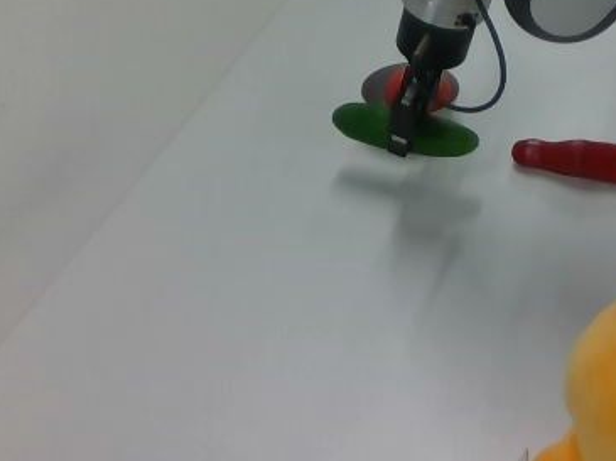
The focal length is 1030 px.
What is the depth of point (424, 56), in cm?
101.3
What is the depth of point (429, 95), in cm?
105.5
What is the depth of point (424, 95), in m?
1.054
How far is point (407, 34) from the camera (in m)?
1.014
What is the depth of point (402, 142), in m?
1.088
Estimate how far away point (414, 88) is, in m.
1.029
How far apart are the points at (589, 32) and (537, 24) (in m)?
0.045
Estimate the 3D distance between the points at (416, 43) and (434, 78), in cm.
5.6
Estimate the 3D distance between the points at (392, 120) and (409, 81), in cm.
4.4
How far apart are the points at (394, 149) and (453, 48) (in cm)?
14.5
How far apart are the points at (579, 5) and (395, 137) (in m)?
0.297
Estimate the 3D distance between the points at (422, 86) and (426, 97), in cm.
2.8
